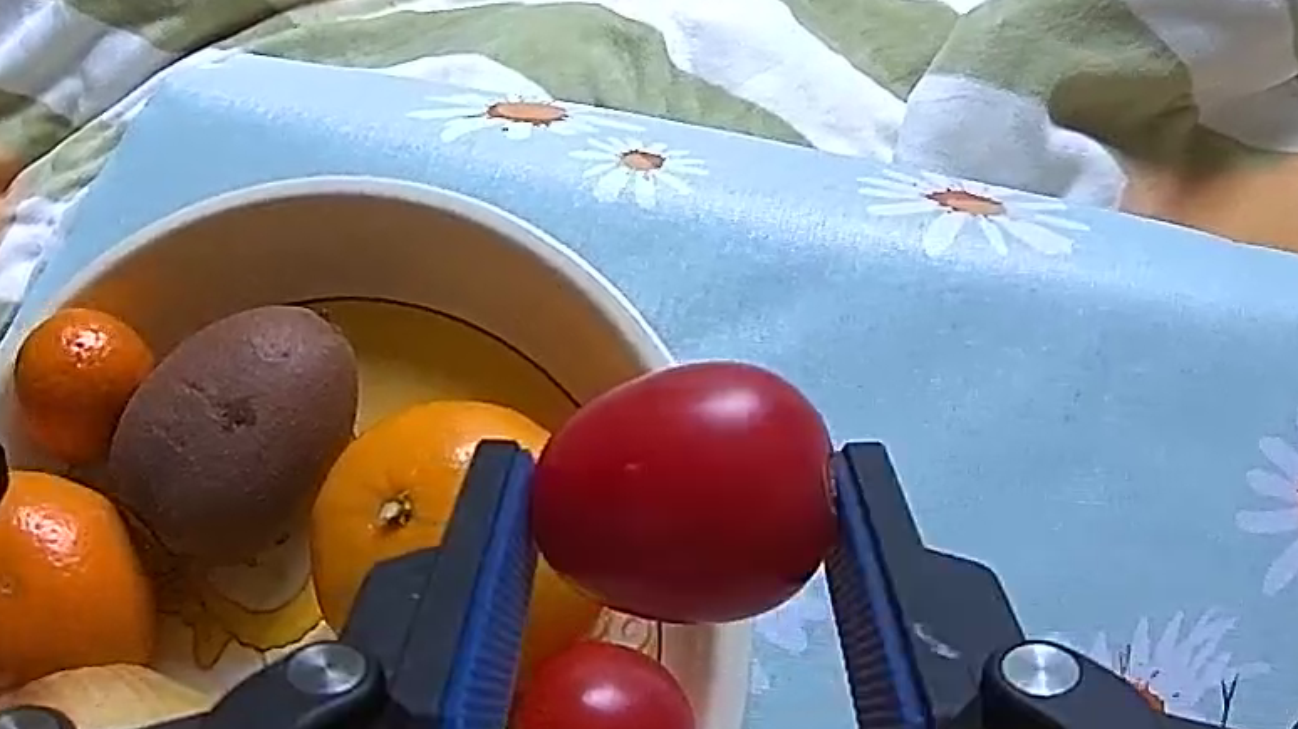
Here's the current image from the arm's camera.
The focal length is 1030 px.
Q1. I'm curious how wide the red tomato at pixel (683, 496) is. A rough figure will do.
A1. 3 centimetres

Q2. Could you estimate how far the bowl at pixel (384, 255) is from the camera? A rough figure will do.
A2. 24 centimetres

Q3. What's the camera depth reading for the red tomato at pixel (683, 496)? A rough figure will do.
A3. 11 centimetres

